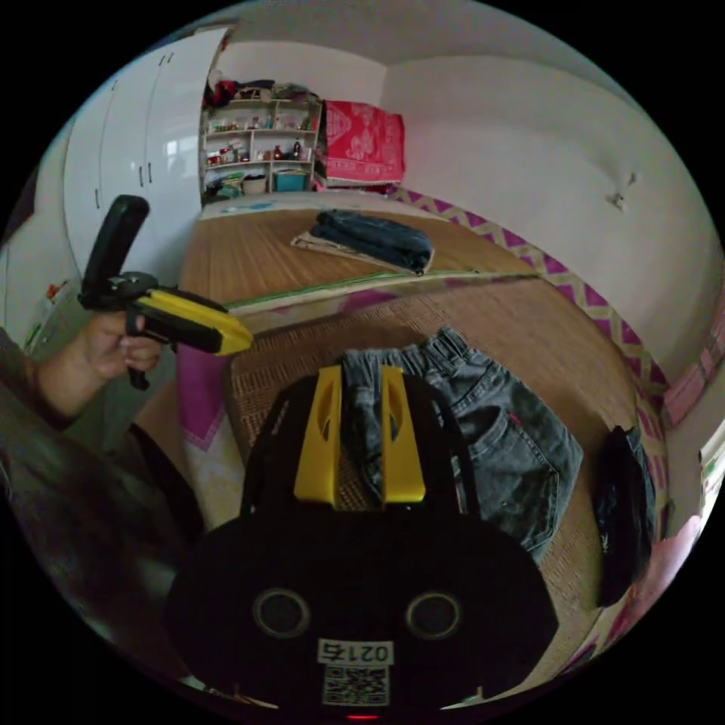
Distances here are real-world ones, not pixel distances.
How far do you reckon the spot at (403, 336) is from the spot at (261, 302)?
Roughly 26.7 cm.

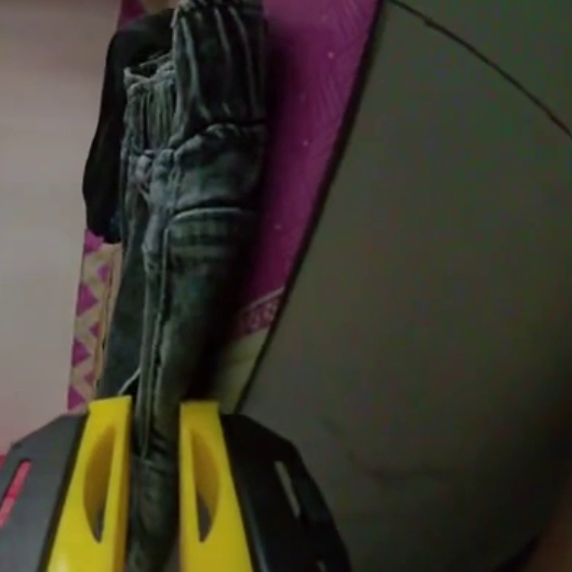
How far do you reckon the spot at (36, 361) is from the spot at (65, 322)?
Roughly 40.8 cm.

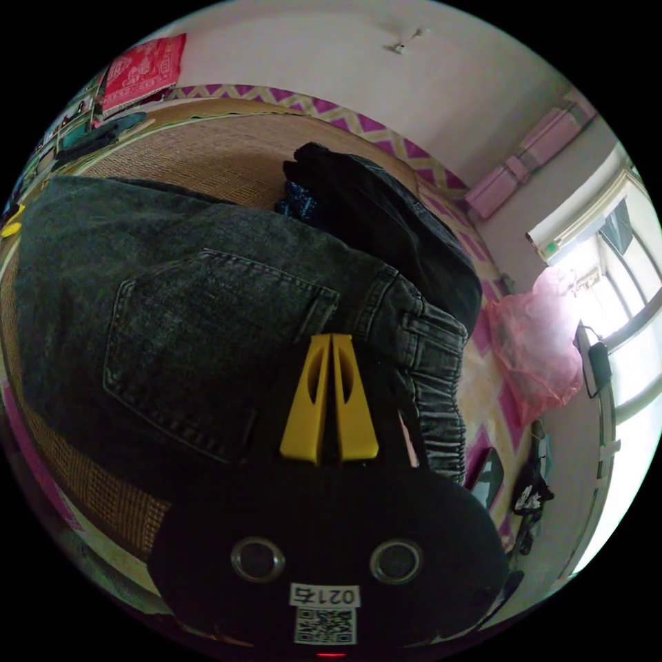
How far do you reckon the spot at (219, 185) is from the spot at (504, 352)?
Roughly 70.7 cm.

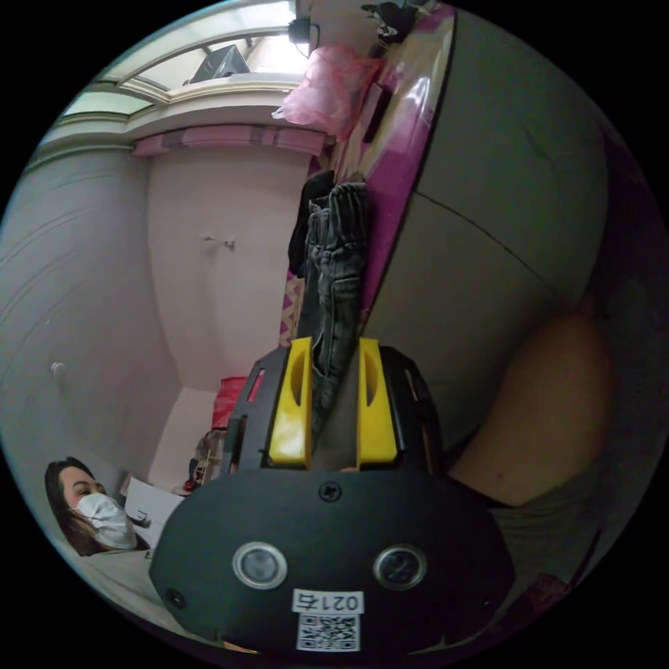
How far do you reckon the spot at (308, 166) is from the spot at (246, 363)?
Roughly 304.2 cm.

